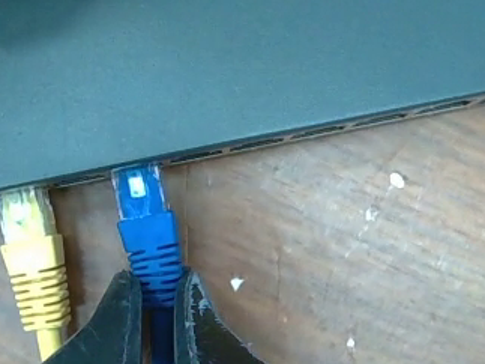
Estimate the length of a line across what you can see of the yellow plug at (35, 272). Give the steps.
Real span ≈ 1.3 cm
Edge pixels: (11, 280), (64, 264)
Apparent span = √((64 - 11)² + (280 - 264)²) = 55 px
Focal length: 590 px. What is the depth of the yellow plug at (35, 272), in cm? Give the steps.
Distance = focal length × real span / apparent span = 590 × 1.3 / 55 = 13.9 cm
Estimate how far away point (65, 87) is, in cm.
13.1
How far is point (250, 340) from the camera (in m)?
0.151
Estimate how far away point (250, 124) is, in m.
0.128
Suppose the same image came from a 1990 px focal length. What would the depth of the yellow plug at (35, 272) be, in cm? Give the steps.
Distance = focal length × real span / apparent span = 1990 × 1.3 / 55 = 47.0 cm
